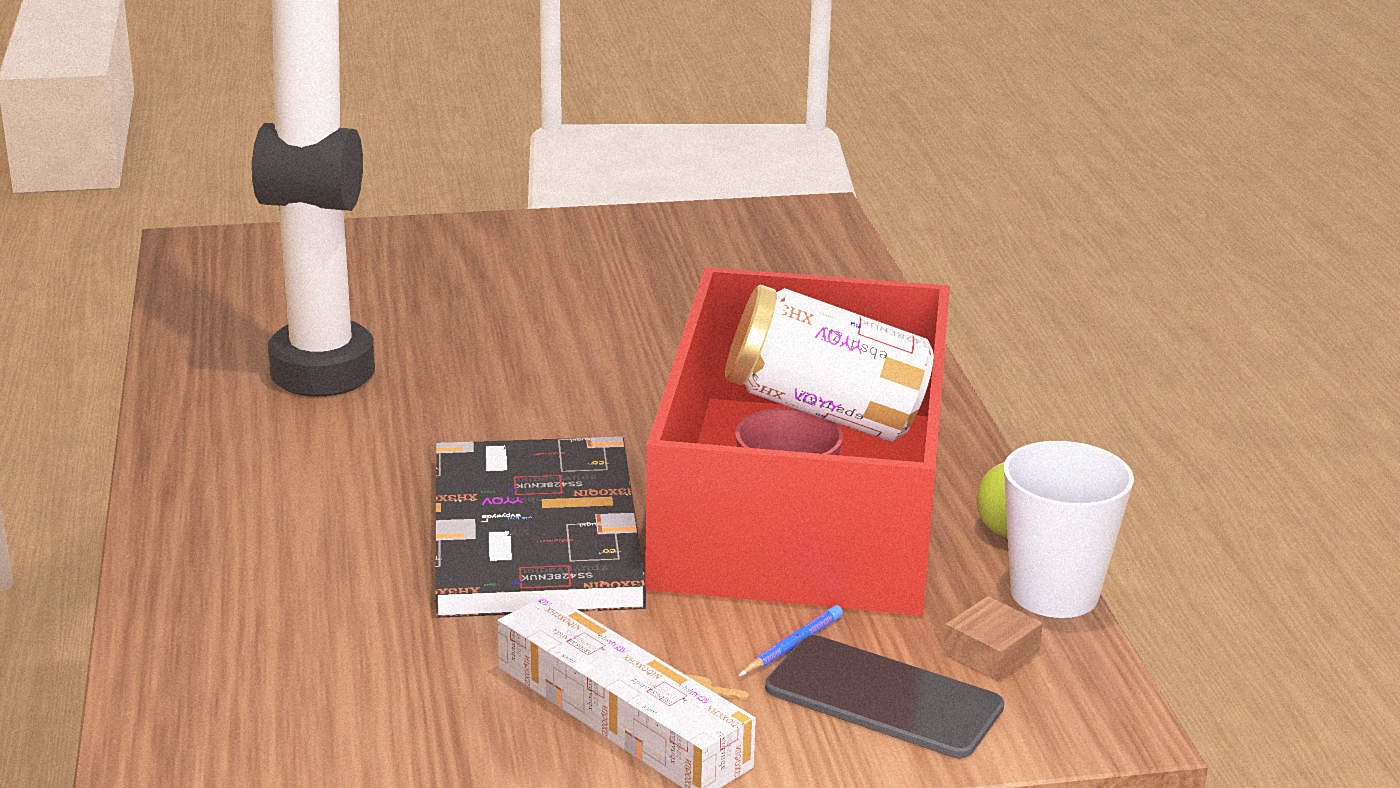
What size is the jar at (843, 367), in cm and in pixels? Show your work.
Physical span ~ 14.4 cm
Edges: (737, 330), (923, 395)
Span in the image = sqrt((923 - 737)**2 + (395 - 330)**2) = 197 px
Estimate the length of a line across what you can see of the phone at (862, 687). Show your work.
Physical span ~ 14.9 cm
Edges: (782, 661), (988, 729)
Span in the image = sqrt((988 - 782)**2 + (729 - 661)**2) = 217 px
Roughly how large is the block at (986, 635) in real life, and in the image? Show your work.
Physical span ~ 5.8 cm
Edges: (954, 619), (1030, 657)
Span in the image = sqrt((1030 - 954)**2 + (657 - 619)**2) = 85 px
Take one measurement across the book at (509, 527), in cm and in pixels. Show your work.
Physical span ~ 14.7 cm
Edges: (436, 530), (636, 522)
Span in the image = sqrt((636 - 436)**2 + (530 - 522)**2) = 200 px
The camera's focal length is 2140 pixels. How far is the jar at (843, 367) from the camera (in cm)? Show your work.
Depth = focal length * physical span / span in the image = 2140 * 14.4 / 197 = 156.4 cm
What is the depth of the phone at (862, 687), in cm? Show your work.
Depth = focal length * physical span / span in the image = 2140 * 14.9 / 217 = 146.9 cm
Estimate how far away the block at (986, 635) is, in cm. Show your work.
Depth = focal length * physical span / span in the image = 2140 * 5.8 / 85 = 146.0 cm
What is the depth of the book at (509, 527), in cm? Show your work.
Depth = focal length * physical span / span in the image = 2140 * 14.7 / 200 = 157.3 cm
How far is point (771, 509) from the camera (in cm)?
150.1
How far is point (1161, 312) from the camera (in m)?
3.634
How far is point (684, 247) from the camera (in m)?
2.079
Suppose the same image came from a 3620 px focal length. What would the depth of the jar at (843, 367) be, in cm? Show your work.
Depth = focal length * physical span / span in the image = 3620 * 14.4 / 197 = 264.6 cm
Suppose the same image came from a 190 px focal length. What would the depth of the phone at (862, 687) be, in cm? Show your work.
Depth = focal length * physical span / span in the image = 190 * 14.9 / 217 = 13.0 cm
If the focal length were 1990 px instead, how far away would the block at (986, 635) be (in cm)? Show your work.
Depth = focal length * physical span / span in the image = 1990 * 5.8 / 85 = 135.8 cm
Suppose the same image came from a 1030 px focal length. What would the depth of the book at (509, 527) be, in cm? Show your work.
Depth = focal length * physical span / span in the image = 1030 * 14.7 / 200 = 75.7 cm
